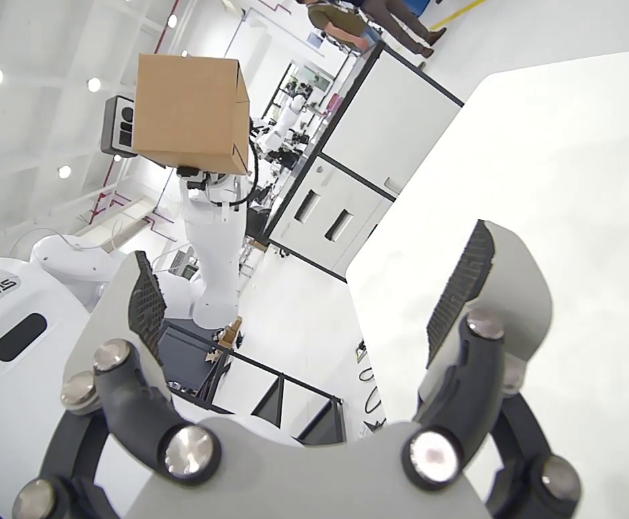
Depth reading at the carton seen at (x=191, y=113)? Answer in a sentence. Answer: The range from the camera to the carton seen at (x=191, y=113) is 24.7 cm.
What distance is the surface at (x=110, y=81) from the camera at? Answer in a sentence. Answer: From the viewpoint of this photo, the surface at (x=110, y=81) is 447.7 cm away.
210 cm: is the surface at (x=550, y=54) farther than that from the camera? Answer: no
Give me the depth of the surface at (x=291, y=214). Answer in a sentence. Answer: The depth of the surface at (x=291, y=214) is 112.7 cm.
